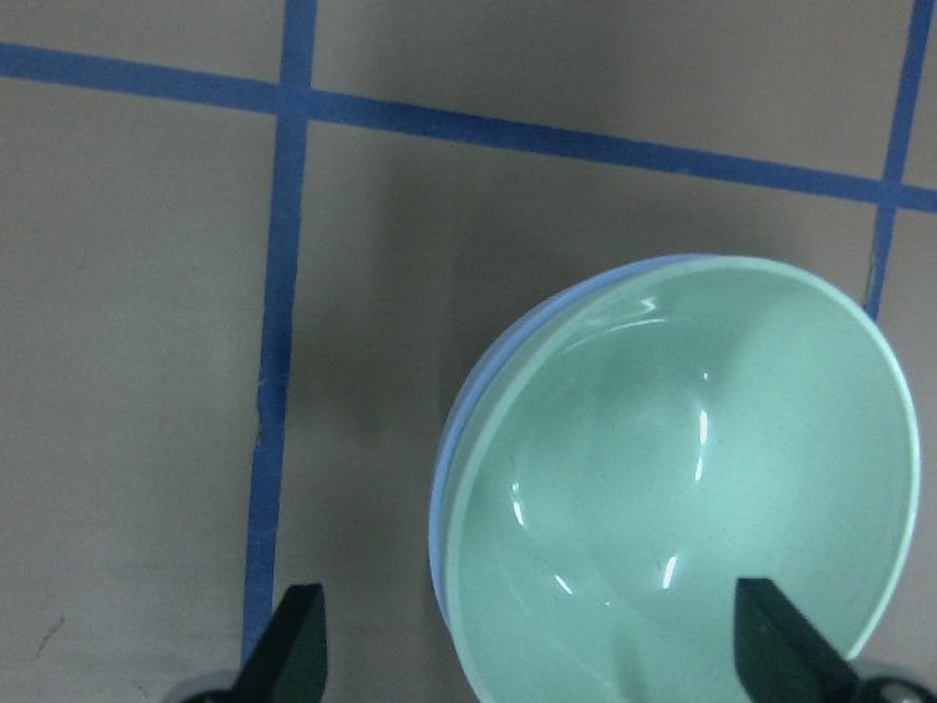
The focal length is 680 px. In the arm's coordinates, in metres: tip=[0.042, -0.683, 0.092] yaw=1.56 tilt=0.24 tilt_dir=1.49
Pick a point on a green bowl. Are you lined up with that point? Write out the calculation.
Green bowl: pixel (704, 428)
Where the gripper would land: (443, 475)
Error right in the picture ≈ 0.099 m
Error up in the picture ≈ 0.014 m
Picture right, in the arm's axes = (cos(yaw), sin(yaw)) = (cos(1.56), sin(1.56)) = (0.011, 1.000)
Picture up, in the arm's axes = (-sin(yaw), cos(yaw)) = (-1.000, 0.011)
Move = error right × picture right + error up × picture up = 0.099 × (0.011, 1.000) + 0.014 × (-1.000, 0.011) = (-0.013, 0.099) m
Goal = tip + move = (0.042, -0.683) + (-0.013, 0.099) = (0.029, -0.584) m
Distance to move = √((-0.013)² + 0.099²) = 0.100 m
Lined up (within 0.02 m)? 0.100 ≥ 0.02, so no
